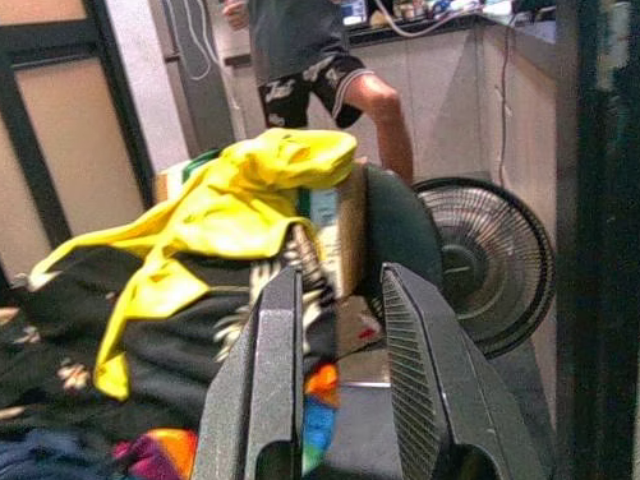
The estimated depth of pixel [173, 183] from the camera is 61.8 cm.
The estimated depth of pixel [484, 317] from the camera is 92.9 cm.
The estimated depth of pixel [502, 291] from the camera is 91.7 cm.
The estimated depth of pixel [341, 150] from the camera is 53.6 cm.
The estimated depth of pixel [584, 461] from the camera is 50.0 cm.
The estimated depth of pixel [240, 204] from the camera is 52.7 cm.
